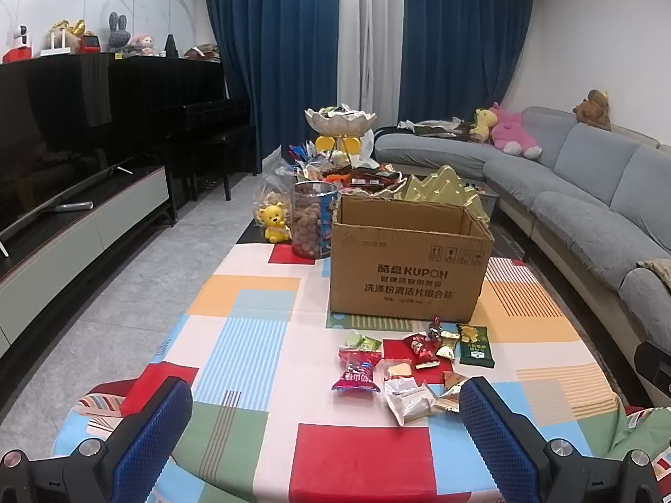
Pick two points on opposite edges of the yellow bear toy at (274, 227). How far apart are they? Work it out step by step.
True size: about 8.7 cm
Endpoints: (269, 205), (278, 242)
Size in pixels = sqrt((278 - 269)^2 + (242 - 205)^2) = 38 px
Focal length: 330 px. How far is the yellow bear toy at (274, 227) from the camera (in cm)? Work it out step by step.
Depth = focal length * true size / size in pixels = 330 * 8.7 / 38 = 75.6 cm
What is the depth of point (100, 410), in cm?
32.9
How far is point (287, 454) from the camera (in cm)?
32.1
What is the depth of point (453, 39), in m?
2.129
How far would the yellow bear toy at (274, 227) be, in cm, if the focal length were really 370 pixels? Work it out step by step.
Depth = focal length * true size / size in pixels = 370 * 8.7 / 38 = 84.7 cm
